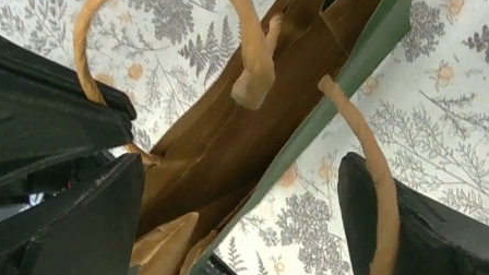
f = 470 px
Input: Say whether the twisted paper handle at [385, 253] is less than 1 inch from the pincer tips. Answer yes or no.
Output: no
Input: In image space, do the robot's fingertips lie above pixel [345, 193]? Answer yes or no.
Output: yes
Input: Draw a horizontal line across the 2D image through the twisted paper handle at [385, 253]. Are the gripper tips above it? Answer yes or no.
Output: yes
